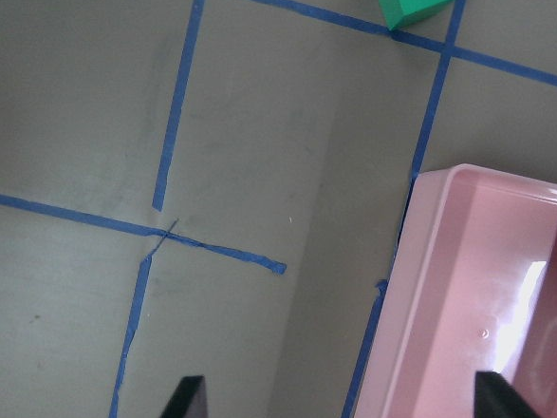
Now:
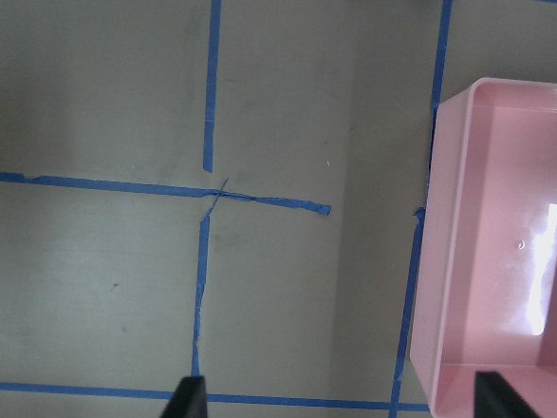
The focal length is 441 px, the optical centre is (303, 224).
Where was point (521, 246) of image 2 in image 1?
[484, 335]
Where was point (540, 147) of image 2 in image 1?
[519, 235]
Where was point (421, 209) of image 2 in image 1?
[384, 282]
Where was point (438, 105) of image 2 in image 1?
[417, 175]
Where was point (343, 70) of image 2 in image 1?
[319, 123]
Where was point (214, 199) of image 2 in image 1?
[160, 239]
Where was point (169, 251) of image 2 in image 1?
[102, 288]
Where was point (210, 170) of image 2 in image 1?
[159, 208]
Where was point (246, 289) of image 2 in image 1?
[181, 341]
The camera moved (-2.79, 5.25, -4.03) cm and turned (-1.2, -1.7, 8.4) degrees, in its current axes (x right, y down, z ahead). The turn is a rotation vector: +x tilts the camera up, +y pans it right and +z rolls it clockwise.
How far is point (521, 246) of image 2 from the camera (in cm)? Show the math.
Same point in image 1: (484, 335)
Lens distortion: small
Without the rotation = (484, 335) rotated by (1.2, 1.7, -8.4) degrees = (512, 298)
Shift in y = 298 - 246 = 52 px
Pixels from centre = 298 - 224 = 74 px
Depth = (focal length * move down - pixels from centre * move ahead) / shift = (441 * 5.25 - 74 * (-4.03)) / 52 = (2315.25 - (-298.22)) / 52 = 2613.47 / 52 = 50.3 cm
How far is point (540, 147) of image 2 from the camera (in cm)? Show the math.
Same point in image 1: (519, 235)
Lens distortion: small
Without the rotation = (519, 235) rotated by (1.2, 1.7, -8.4) degrees = (534, 193)
Shift in y = 193 - 147 = 46 px
Pixels from centre = 193 - 224 = -31 px
Depth = (focal length * move down - pixels from centre * move ahead) / shift = (441 * 5.25 - (-31) * (-4.03)) / 46 = (2315.25 - 124.93) / 46 = 2190.32 / 46 = 47.6 cm
